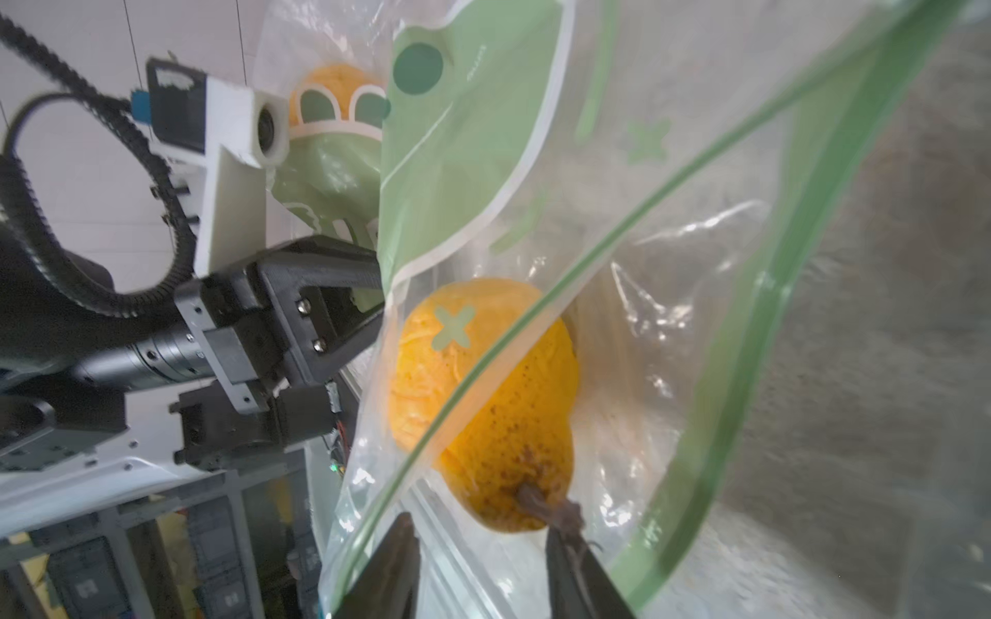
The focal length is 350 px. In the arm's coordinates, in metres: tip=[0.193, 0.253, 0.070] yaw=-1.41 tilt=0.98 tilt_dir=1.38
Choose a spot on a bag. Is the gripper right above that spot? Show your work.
Bag: at (621, 153)
Spot straight below the gripper: (488, 522)
Offset right in the picture ≈ 0.002 m
Offset up in the picture ≈ 0.097 m
Picture right, in the arm's axes = (cos(yaw), sin(yaw)) = (cos(-1.41), sin(-1.41)) = (0.160, -0.987)
Picture up, in the arm's axes = (-sin(yaw), cos(yaw)) = (0.987, 0.160)
Move = offset right * picture right + offset up * picture up = 0.002 * (0.160, -0.987) + 0.097 * (0.987, 0.160) = (0.096, 0.014) m
Target = tip + move = (0.193, 0.253) + (0.096, 0.014) = (0.289, 0.267) m
Distance to move = sqrt(0.096^2 + 0.014^2) = 0.097 m
Lined up (within 0.02 m)? 0.097 >= 0.02, so no
